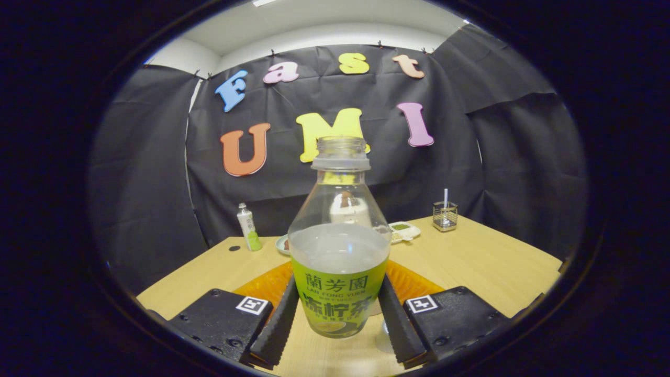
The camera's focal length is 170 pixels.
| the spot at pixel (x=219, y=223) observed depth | 29.8 in |
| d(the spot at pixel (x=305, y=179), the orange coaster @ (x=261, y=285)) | 27.5 in |
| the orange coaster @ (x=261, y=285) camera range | 3.6 in |
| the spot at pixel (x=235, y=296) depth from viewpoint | 2.5 in |
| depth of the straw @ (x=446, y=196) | 21.2 in |
